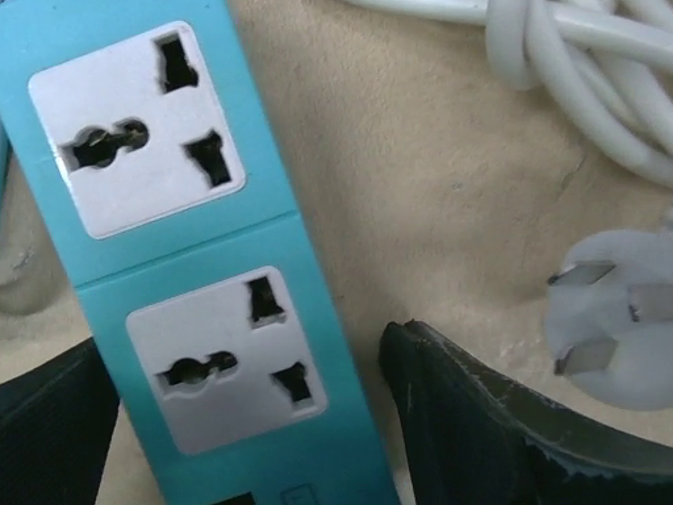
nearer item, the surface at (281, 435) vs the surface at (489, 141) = the surface at (281, 435)
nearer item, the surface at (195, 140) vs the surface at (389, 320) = the surface at (195, 140)
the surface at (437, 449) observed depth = 114 mm
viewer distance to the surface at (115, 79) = 94 mm
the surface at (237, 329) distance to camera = 105 mm
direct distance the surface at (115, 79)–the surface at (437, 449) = 92 mm
